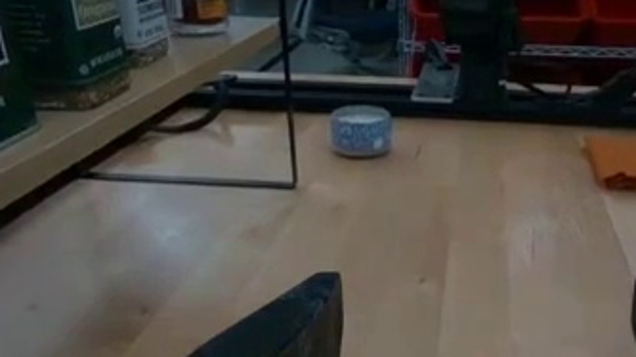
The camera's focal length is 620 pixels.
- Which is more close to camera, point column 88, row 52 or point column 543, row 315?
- point column 88, row 52
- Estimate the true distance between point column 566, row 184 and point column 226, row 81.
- 0.468 m
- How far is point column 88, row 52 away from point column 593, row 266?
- 0.348 m
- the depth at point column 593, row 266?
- 0.426 m
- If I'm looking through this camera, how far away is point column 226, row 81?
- 0.841 m
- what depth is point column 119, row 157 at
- 0.669 m
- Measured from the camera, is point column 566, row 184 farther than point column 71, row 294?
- yes
